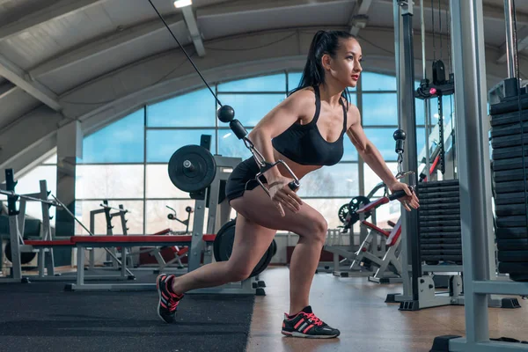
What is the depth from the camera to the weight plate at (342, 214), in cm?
722.5
